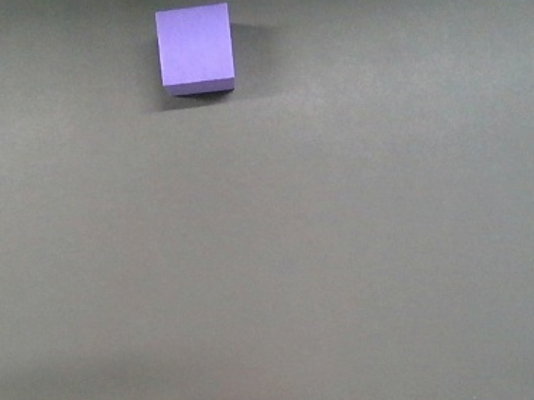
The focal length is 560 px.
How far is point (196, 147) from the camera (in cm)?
53.7
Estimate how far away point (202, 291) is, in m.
0.562
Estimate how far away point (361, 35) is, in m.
0.511
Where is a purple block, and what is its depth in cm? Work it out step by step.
Position in the image: (195, 36)
Endpoints: (191, 8), (200, 92)
Apparent size = sqrt((200 - 191)^2 + (92 - 8)^2) = 84 px
True size: about 6.8 cm
Distance = focal length * true size / apparent size = 560 * 6.8 / 84 = 45.3 cm
